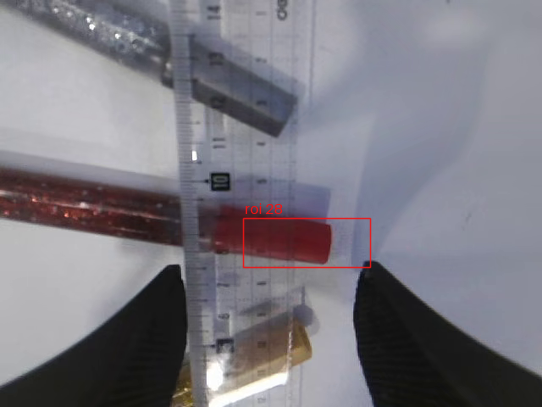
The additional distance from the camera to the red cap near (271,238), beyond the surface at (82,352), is 4.2 centimetres.
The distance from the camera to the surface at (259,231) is 11.8 centimetres.
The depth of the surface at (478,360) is 7.2 centimetres.
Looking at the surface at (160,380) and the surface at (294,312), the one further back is the surface at (294,312).
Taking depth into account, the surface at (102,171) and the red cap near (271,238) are 5.3 centimetres apart.
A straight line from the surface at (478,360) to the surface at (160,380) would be 6.6 centimetres long.
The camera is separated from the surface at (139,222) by 11.7 centimetres.
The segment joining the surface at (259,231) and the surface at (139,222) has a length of 3.4 centimetres.
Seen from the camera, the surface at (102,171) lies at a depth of 12.2 centimetres.
